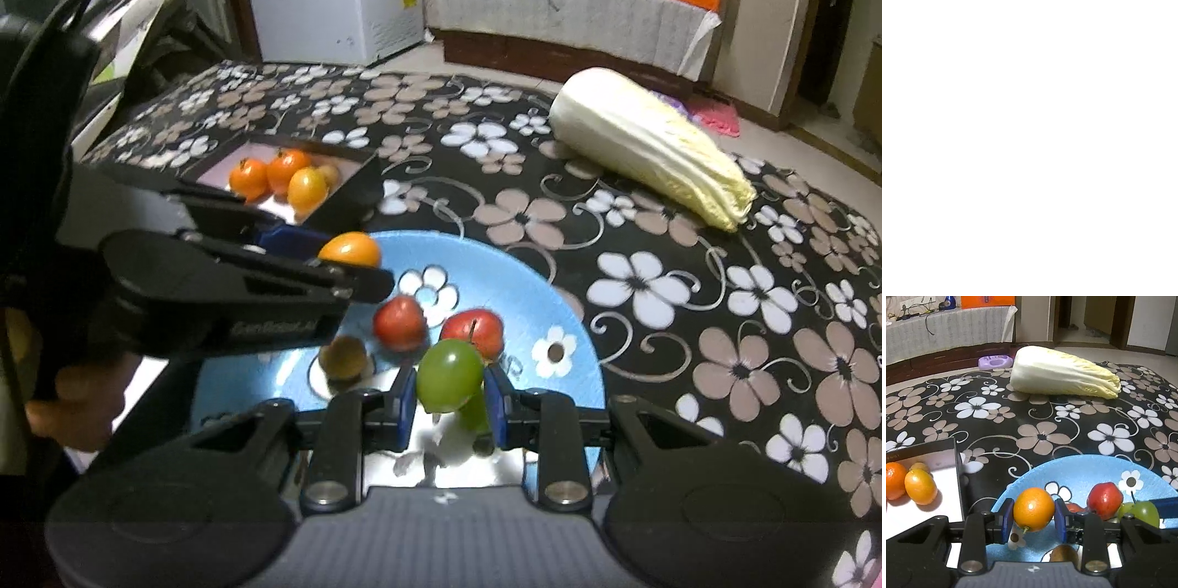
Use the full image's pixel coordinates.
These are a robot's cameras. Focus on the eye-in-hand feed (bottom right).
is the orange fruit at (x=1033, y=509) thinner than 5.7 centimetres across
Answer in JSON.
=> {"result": true}
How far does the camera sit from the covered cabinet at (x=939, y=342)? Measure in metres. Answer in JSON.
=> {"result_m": 1.338}
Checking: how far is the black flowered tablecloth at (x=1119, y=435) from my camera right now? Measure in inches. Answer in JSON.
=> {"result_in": 12.0}
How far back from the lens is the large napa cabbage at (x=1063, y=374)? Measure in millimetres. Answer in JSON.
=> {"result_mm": 332}
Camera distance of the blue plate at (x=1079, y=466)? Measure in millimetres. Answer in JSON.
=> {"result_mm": 218}
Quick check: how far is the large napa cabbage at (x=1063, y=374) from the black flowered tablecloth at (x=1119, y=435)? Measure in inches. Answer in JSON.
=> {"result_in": 5.3}
